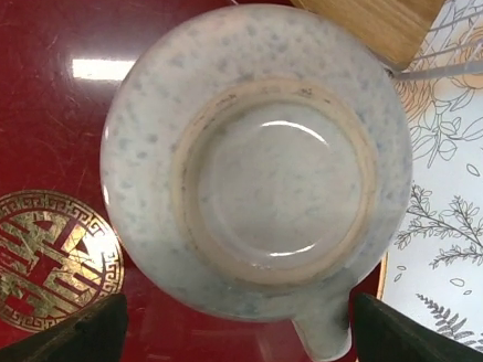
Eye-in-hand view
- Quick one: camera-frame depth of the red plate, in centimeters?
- 16.9 centimetres
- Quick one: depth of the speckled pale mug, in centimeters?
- 10.4 centimetres
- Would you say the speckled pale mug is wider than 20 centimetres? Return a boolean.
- false
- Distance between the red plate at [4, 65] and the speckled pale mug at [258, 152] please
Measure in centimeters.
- 12.7 centimetres
